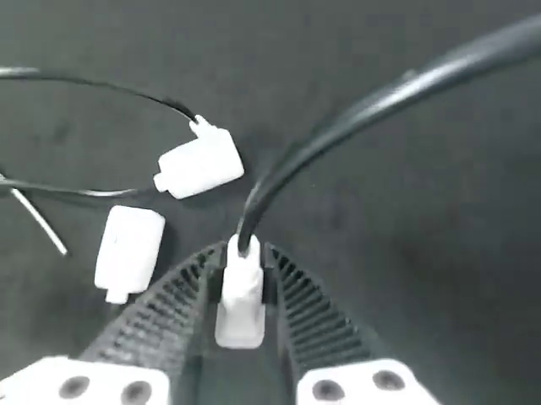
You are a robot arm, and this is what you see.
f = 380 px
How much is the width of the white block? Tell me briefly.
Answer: Maybe 3.4 cm.
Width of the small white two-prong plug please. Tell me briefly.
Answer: 1.3 cm
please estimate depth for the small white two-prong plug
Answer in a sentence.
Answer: The depth is 11.7 cm.
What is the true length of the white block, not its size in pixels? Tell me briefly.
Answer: 5.8 cm.
